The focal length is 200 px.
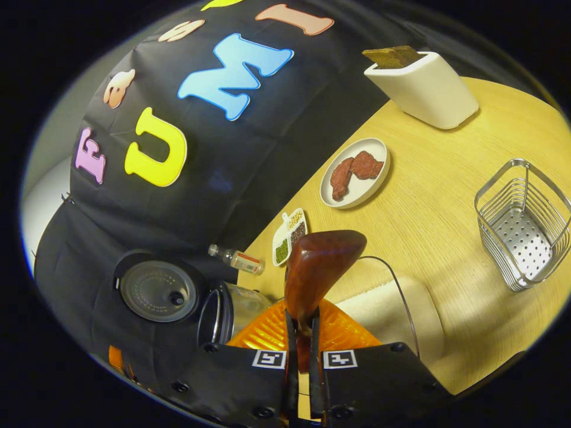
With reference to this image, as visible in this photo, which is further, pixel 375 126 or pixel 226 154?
pixel 226 154

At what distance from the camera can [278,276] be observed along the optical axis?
1.715ft

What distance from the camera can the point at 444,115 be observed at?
193 millimetres

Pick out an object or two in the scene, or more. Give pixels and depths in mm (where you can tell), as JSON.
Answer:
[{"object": "dark wooden spoon", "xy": [317, 270], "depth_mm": 76}, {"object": "white chopstick holder", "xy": [425, 86]}]

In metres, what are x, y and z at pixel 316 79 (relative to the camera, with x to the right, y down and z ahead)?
(0.091, -0.524, 0.494)

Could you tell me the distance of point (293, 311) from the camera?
98 mm

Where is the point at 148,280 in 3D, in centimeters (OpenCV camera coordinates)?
(-33.3, 17.3, 34.1)

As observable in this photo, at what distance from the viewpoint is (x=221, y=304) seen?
0.29m

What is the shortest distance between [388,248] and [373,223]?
6.9 cm

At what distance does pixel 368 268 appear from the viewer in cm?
28.6

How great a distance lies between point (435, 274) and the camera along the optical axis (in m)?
0.18

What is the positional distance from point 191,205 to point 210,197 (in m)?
0.11

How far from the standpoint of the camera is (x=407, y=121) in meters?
0.35

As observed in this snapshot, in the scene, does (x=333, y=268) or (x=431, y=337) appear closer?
(x=333, y=268)

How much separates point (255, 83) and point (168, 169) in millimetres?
496

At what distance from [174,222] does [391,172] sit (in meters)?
0.89

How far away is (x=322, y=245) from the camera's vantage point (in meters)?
0.07

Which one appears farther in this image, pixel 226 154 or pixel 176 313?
pixel 226 154
